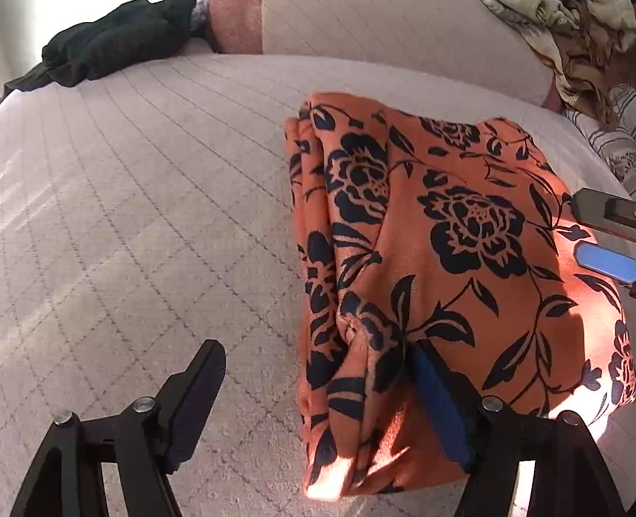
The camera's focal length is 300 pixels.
Is the spot at pixel (241, 337) less than 10 inches away from where the picture was taken? Write 1 for yes and 0 for no. 1
Where in the image do you see a black garment, and how far from the camera (in inches)? It may not be in the frame, in which case answer n/a. (115, 40), 13 inches
Does the photo show a pale quilted bed? Write 1 for yes and 0 for no. 1
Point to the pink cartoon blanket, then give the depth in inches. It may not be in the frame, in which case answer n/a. n/a
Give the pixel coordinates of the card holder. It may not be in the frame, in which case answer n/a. n/a
distance camera the spot at pixel (346, 514) The camera is 4 inches from the spot at pixel (346, 514).
